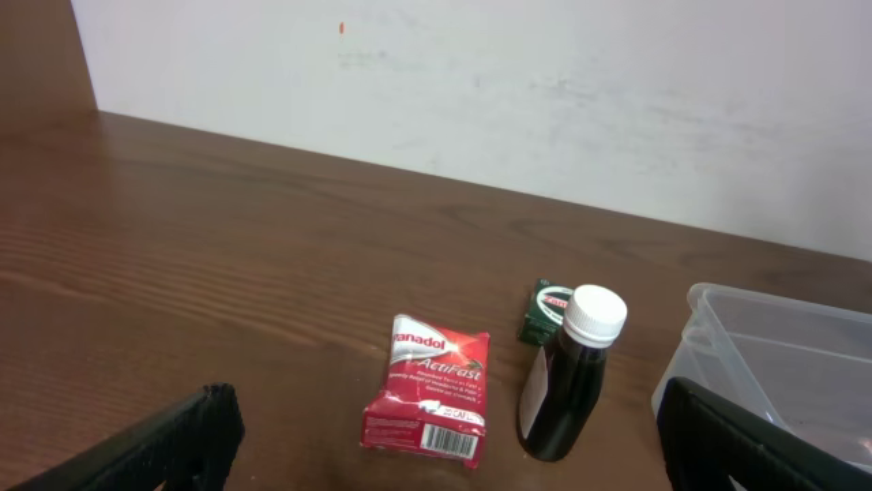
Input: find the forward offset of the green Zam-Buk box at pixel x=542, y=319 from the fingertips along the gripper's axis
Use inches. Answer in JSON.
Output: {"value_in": 8.7}
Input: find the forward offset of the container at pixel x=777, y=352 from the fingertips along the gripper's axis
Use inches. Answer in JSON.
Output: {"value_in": 6.1}
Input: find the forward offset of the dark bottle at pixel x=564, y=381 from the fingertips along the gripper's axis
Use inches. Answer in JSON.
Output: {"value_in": 4.5}
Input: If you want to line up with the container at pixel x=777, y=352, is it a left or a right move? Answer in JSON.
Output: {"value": "right"}
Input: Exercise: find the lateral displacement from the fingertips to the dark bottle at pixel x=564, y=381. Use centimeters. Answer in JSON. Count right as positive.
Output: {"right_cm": 6.8}
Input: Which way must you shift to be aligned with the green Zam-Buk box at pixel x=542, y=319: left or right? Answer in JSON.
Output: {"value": "right"}
